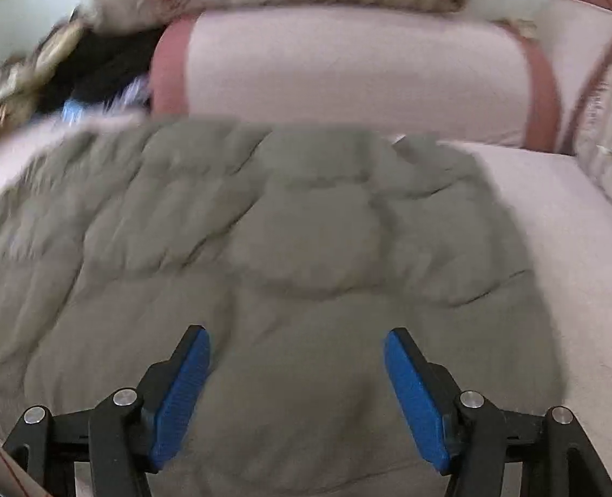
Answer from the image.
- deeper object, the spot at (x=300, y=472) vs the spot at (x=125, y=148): The spot at (x=125, y=148).
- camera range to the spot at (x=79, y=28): 51.2 cm.
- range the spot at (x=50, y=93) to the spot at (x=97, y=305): 78.0 cm.
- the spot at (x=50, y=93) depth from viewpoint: 57.0 cm.
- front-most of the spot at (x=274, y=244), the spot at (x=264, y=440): The spot at (x=264, y=440).
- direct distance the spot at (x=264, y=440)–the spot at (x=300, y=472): 2.0 cm.
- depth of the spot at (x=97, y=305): 15.0 cm.
